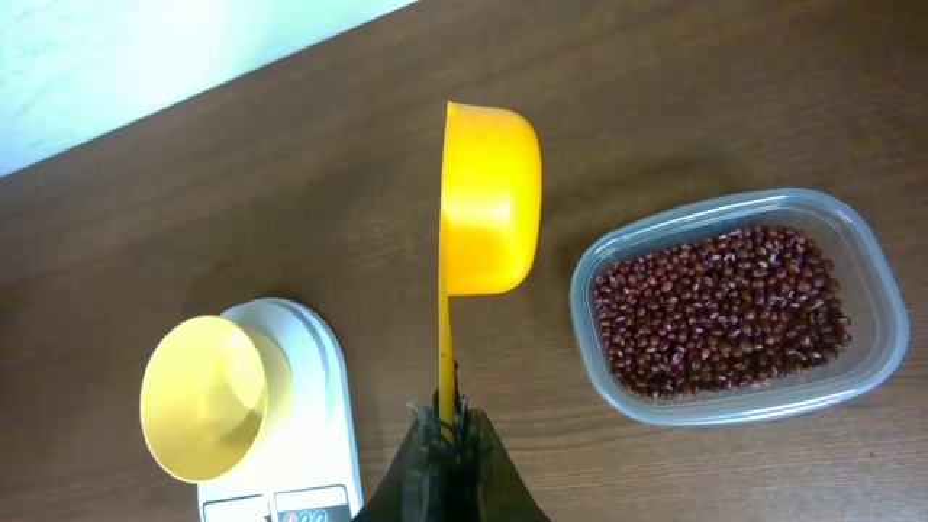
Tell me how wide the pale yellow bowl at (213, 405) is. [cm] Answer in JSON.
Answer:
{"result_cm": 12.2}
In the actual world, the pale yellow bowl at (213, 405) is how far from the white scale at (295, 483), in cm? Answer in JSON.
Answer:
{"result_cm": 9.6}
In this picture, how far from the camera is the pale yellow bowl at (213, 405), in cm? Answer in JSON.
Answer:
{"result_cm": 39.3}
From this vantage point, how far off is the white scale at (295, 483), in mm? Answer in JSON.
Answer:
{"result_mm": 376}
